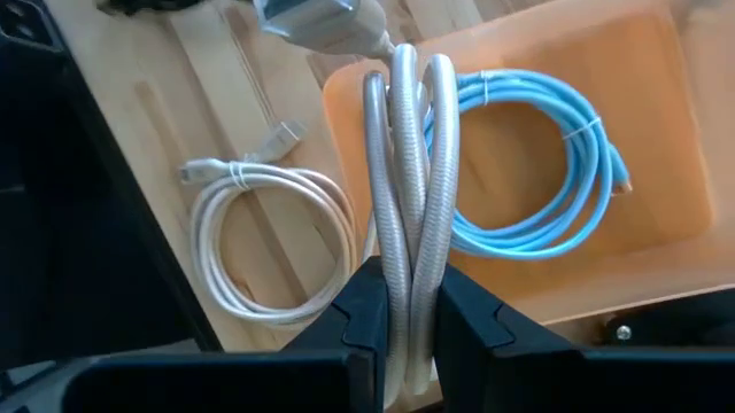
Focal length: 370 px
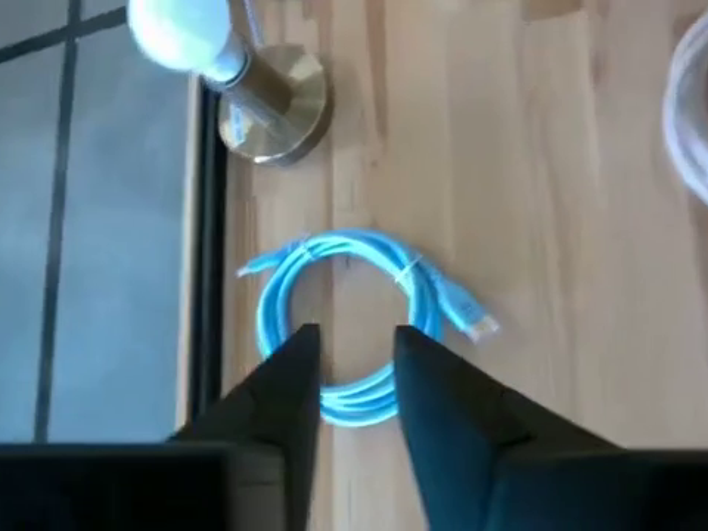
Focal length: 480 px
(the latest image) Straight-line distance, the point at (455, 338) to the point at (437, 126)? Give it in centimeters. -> about 15.0cm
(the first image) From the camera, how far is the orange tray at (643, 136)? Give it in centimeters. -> about 27.1cm
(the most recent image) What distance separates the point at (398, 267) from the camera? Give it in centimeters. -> about 31.7cm
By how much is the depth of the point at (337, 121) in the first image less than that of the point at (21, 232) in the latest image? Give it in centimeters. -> 149.5cm
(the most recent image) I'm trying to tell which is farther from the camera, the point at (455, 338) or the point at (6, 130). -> the point at (6, 130)
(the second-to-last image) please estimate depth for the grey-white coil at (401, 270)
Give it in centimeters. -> about 8.6cm
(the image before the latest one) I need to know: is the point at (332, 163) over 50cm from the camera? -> no
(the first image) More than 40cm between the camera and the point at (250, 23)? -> no
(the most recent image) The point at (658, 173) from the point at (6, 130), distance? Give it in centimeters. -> about 236.8cm
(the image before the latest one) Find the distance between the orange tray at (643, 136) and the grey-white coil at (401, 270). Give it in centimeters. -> about 27.3cm
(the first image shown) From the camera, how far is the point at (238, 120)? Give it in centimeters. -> about 31.0cm
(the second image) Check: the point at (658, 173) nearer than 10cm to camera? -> no
